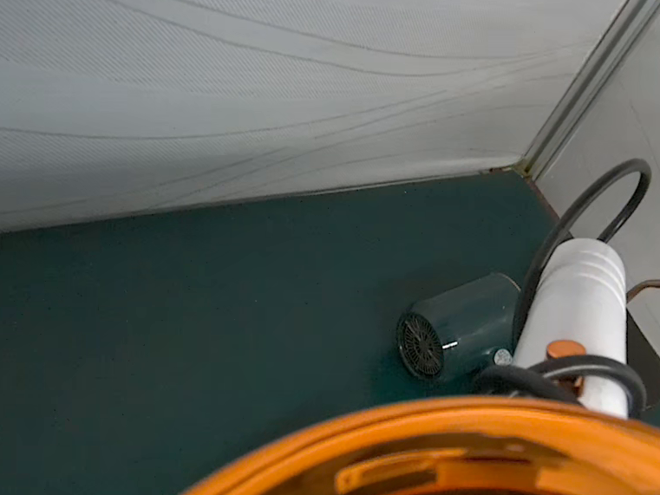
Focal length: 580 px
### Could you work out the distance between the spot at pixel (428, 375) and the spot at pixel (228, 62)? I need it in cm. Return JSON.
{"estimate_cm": 27.7}

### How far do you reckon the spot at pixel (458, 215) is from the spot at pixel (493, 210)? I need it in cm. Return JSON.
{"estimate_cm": 6.3}

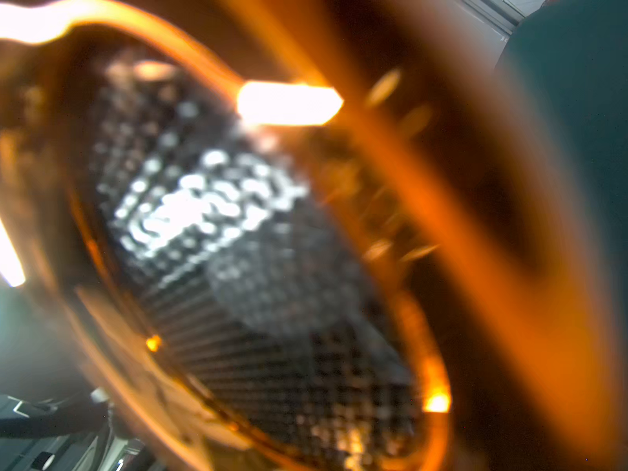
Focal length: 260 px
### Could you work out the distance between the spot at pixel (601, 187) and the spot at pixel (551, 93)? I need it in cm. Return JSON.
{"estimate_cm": 17.8}

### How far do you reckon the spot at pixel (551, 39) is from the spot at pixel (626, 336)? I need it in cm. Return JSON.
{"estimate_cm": 42.1}

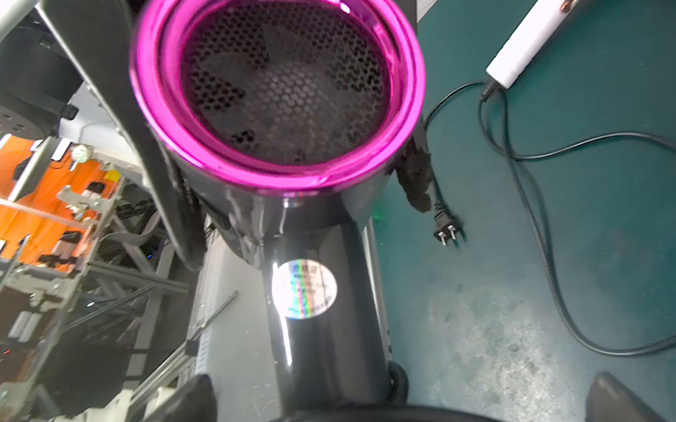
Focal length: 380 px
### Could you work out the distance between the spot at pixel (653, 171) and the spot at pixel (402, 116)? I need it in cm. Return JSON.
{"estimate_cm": 28.5}

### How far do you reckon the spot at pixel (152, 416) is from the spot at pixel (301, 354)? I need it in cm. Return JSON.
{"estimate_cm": 3.4}

